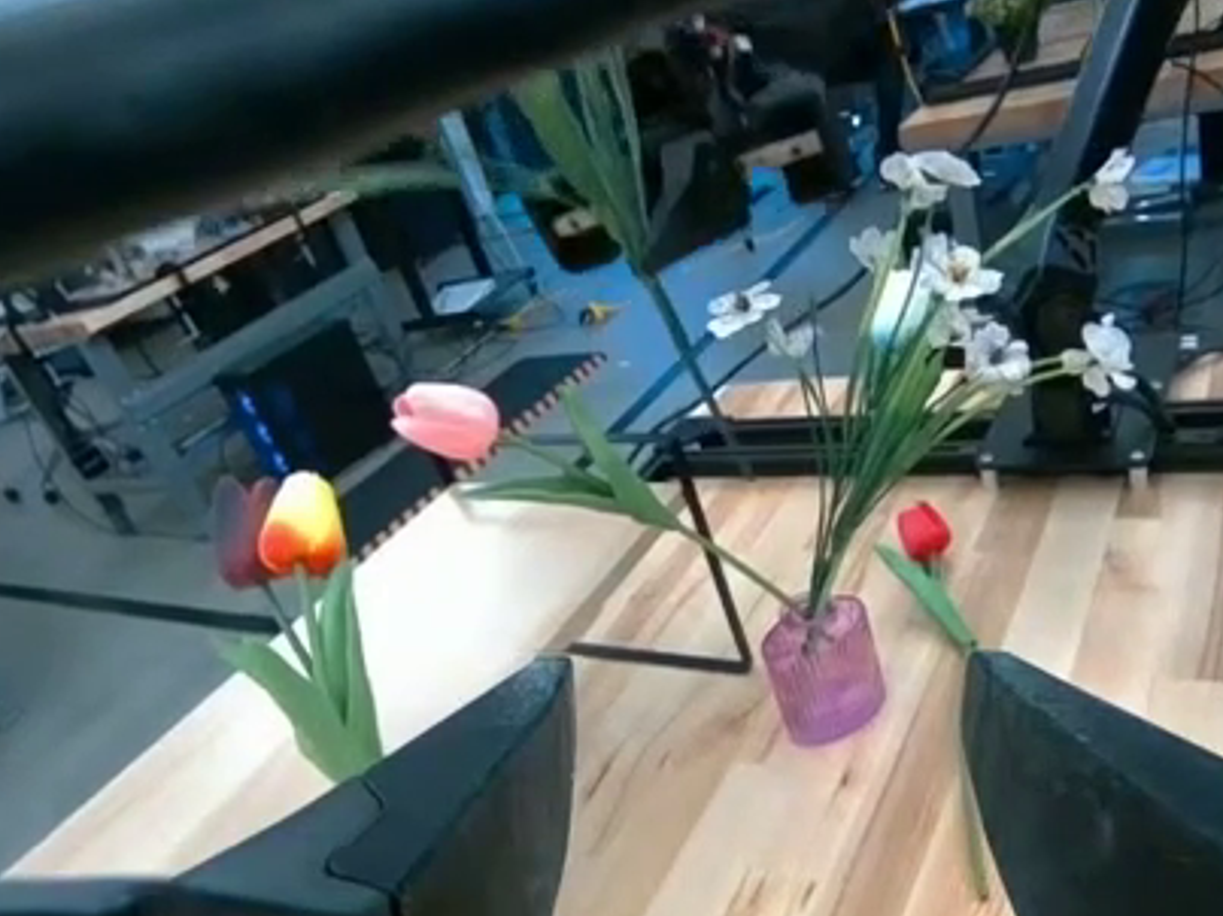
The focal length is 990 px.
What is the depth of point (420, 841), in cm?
6.5
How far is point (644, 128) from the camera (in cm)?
51.5
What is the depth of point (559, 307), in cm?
428.1
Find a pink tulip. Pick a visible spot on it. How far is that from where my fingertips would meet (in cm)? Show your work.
Where the fingertips would meet: pixel (777, 699), depth: about 11.0 cm
Pink tulip: pixel (447, 414), depth: about 43.5 cm
Forward = object depth - fingertip depth = 43.5 - 11.0 = 32.5 cm
Right of the fingertips: about -11.6 cm
Down from the fingertips: about -6.9 cm
Straight-line distance = sqrt(forward^2 + right^2 + down^2) = sqrt(32.5^2 + (-11.6)^2 + (-6.9)^2) = 35.2 cm
